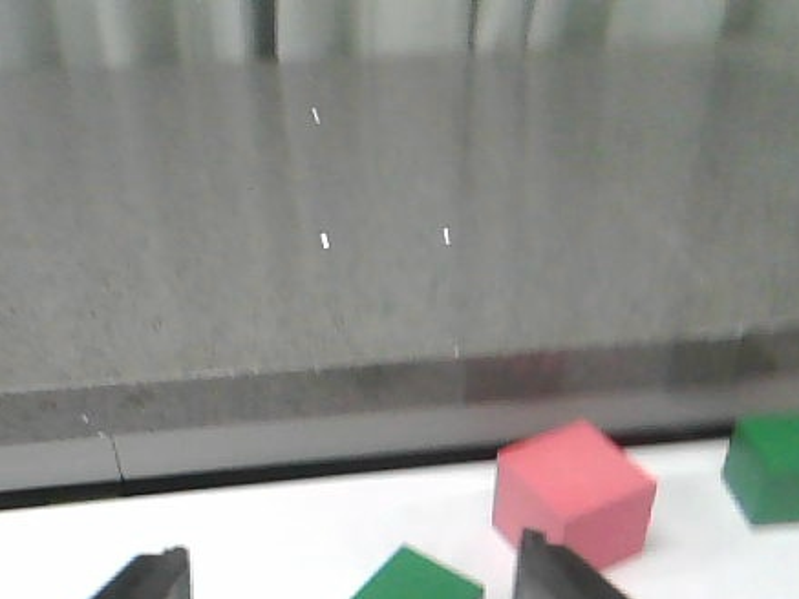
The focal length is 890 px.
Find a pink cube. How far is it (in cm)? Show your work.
Pixel: (571, 484)
Endpoints: (498, 469), (650, 510)
Size in the image = √((650 - 498)² + (510 - 469)²) = 157 px
Real size ≈ 8.2 cm
Depth = focal length × real size / size in the image = 890 × 8.2 / 157 = 46.5 cm
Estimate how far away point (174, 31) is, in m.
1.049
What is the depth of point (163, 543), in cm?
53.7
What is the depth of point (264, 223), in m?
0.664
